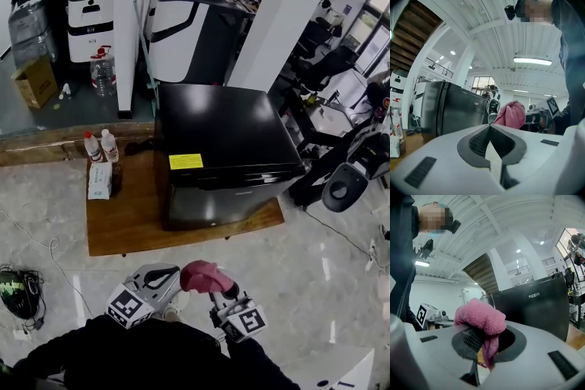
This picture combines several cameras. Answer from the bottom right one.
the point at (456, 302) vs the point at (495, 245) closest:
The point at (495, 245).
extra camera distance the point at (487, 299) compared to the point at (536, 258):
183 centimeters.
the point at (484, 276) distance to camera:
274 centimeters.
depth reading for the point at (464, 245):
139 centimeters.
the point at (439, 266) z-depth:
183 centimeters.
